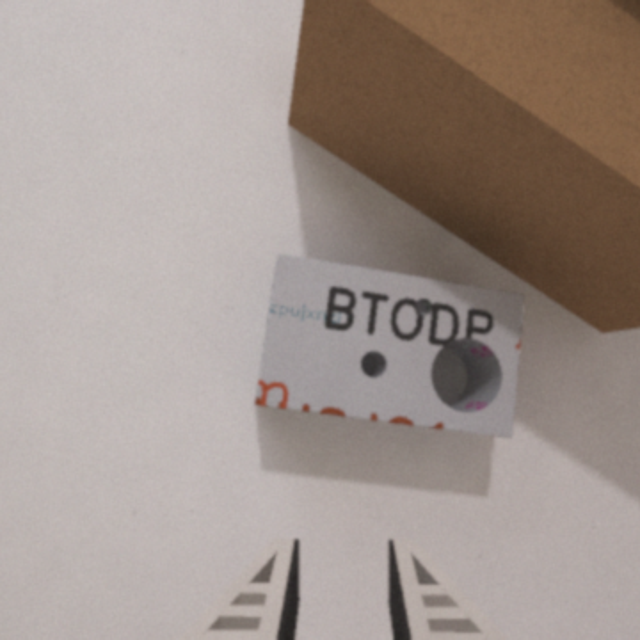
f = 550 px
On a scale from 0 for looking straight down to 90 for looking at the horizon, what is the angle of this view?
10 degrees.
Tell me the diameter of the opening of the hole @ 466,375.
2 cm.
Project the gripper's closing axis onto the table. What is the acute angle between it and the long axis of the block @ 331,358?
8 degrees.
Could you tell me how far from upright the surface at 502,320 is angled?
90 degrees.
